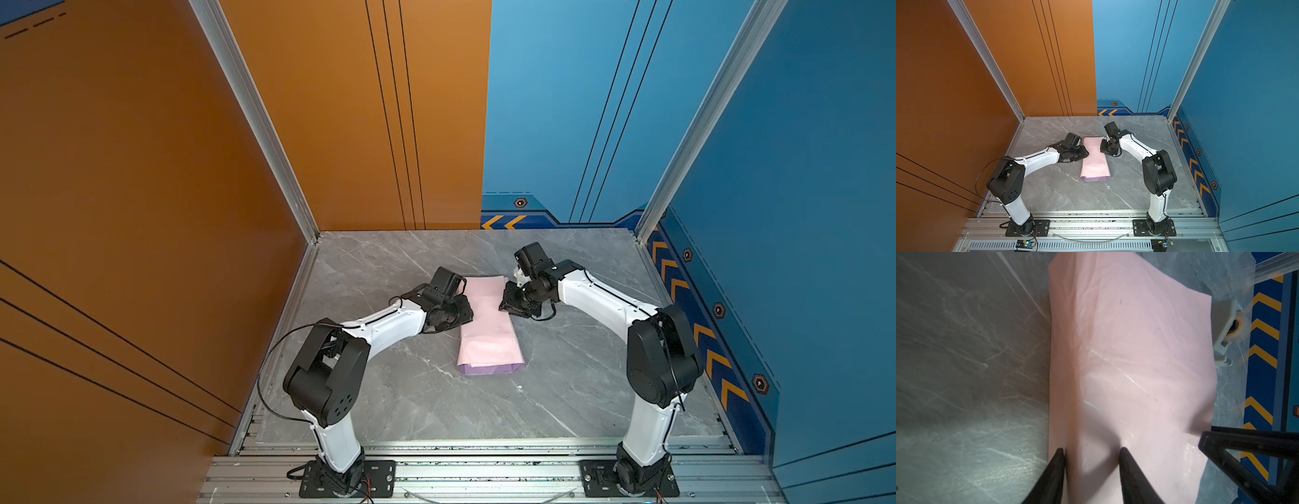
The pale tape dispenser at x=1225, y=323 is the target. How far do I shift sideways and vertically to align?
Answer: right 24.0 centimetres, up 5.2 centimetres
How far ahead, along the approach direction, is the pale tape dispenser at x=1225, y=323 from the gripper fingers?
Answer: 19.8 centimetres
